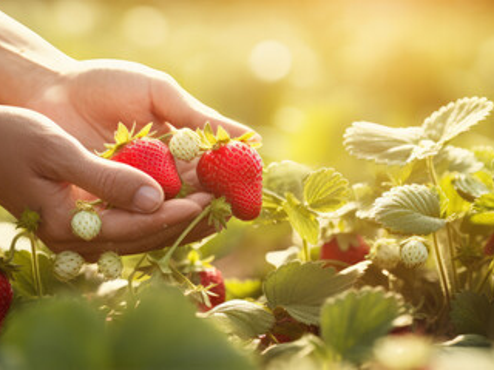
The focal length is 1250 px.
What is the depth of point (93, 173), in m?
0.553
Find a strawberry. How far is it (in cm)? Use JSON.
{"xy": [232, 173], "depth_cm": 55.8}
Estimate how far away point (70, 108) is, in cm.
68.6
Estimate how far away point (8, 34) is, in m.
0.723
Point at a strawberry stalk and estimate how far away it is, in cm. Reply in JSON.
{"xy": [450, 239], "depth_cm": 57.6}
